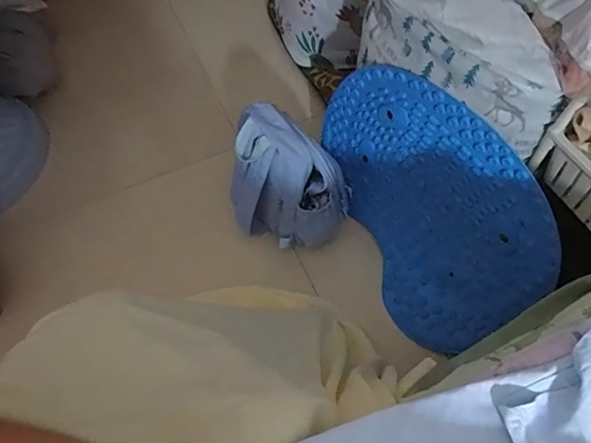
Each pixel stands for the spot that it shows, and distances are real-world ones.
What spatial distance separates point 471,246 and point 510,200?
0.482 ft

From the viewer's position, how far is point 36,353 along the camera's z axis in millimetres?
513

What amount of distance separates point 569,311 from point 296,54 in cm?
109.2

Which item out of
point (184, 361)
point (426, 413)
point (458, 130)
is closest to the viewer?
point (426, 413)

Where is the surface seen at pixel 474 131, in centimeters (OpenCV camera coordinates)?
(30.4, -15.2, 77.0)

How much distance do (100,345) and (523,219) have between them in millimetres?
692

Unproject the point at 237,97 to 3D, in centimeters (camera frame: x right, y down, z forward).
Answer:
(-21.9, -47.4, 175.7)

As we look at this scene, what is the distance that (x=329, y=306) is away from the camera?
1.06 meters

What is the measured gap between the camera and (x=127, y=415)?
48.2cm

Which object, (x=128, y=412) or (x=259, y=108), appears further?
(x=259, y=108)

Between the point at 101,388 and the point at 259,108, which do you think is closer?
the point at 101,388

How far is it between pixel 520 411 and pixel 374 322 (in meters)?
0.63

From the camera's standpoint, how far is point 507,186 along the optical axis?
2.556 ft

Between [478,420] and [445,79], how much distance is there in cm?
55.3

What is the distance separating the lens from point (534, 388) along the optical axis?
459mm

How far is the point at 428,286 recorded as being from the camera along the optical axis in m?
0.99

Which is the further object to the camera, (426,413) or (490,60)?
(490,60)

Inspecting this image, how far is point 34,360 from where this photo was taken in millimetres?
505

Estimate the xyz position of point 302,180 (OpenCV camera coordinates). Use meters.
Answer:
(0.015, -0.088, 0.974)

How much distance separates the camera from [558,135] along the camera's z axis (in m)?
0.69

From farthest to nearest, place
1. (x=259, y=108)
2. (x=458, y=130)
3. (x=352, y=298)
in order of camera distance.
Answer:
(x=352, y=298), (x=259, y=108), (x=458, y=130)

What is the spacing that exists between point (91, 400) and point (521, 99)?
27.46 inches

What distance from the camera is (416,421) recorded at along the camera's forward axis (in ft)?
1.50
